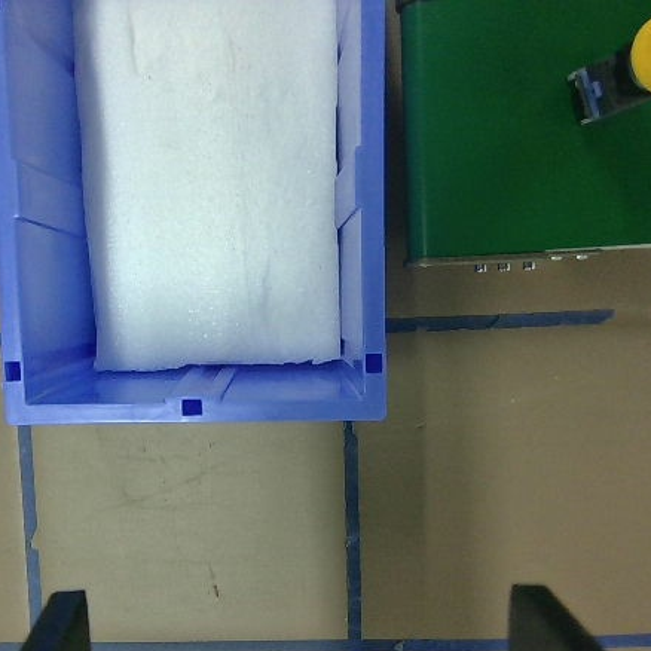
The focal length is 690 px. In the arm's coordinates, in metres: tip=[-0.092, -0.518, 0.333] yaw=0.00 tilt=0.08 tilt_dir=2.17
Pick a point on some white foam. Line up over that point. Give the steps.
White foam: at (208, 95)
Spot straight below the gripper: (282, 415)
Offset right in the image ~ -0.044 m
Offset up in the image ~ 0.215 m
Image right, in the arm's axes = (cos(yaw), sin(yaw)) = (cos(0.00), sin(0.00)) = (1.000, 0.000)
Image up, in the arm's axes = (-sin(yaw), cos(yaw)) = (0.000, 1.000)
Move = offset right * image right + offset up * image up = -0.044 * (1.000, 0.000) + 0.215 * (0.000, 1.000) = (-0.044, 0.215) m
New position = tip + move = (-0.092, -0.518) + (-0.044, 0.215) = (-0.136, -0.303) m
Distance to move = sqrt((-0.044)**2 + 0.215**2) = 0.219 m
Lined up before the move (within 0.02 m)? 0.219 >= 0.02, so no
